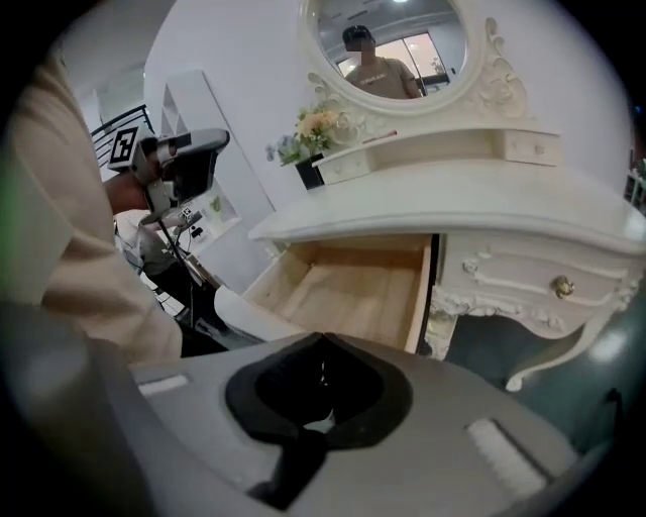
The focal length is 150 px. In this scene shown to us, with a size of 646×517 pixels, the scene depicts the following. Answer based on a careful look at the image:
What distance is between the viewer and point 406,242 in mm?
309

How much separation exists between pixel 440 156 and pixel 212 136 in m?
0.563

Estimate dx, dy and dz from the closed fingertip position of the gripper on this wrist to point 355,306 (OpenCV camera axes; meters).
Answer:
(0.068, 0.040, 0.170)

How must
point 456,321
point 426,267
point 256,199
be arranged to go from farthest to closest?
point 256,199 → point 456,321 → point 426,267

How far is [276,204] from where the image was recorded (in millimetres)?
1050

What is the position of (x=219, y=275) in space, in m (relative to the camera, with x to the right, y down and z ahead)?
(-0.641, 0.112, 0.838)

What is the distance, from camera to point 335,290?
1.073 ft

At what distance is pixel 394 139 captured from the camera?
32.9cm

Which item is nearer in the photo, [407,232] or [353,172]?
[407,232]

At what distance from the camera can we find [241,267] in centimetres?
94.9

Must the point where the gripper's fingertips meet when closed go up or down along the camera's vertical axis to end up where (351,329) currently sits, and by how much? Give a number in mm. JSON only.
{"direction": "down", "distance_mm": 71}

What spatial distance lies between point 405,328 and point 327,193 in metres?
0.401

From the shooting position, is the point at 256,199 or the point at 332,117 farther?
the point at 256,199

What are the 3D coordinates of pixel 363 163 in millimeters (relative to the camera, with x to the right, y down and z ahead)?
(126, -290, 421)

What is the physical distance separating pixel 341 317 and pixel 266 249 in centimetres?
33.6

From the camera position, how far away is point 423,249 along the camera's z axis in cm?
29.3

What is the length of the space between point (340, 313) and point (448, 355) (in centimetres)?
39.9

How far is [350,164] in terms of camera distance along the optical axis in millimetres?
433

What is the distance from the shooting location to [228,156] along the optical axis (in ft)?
2.572

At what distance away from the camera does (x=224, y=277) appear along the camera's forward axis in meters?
0.862

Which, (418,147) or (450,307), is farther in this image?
(418,147)

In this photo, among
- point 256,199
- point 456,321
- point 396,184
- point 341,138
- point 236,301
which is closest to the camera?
point 236,301

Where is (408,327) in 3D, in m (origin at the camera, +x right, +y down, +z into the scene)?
(0.132, 0.109, 0.206)

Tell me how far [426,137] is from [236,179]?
101.9 cm

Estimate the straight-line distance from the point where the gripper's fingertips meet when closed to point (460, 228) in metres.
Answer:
0.203

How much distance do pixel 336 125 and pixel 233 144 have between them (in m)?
0.796

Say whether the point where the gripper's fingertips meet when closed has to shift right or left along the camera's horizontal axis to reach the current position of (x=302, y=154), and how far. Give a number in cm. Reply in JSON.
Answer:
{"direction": "left", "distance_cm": 8.5}
